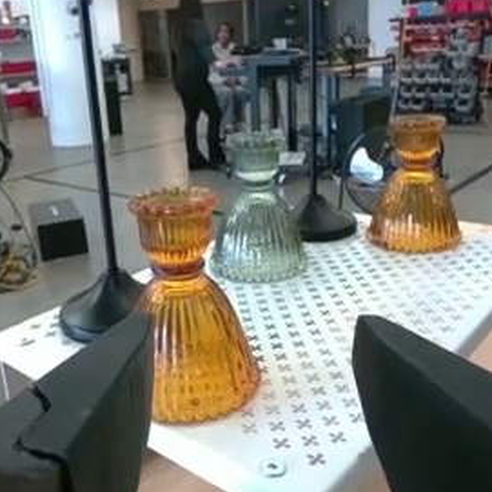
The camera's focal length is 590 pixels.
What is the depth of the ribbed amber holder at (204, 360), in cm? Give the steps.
Actual size ~ 10.0 cm
Edges: (177, 188), (208, 418)
Size in pixels = sqrt((208 - 177)**2 + (418 - 188)**2) = 232 px
Depth = focal length * actual size / size in pixels = 590 * 10.0 / 232 = 25.4 cm
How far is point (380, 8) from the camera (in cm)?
513.5
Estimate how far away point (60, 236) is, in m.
3.330
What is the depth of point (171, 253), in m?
0.254
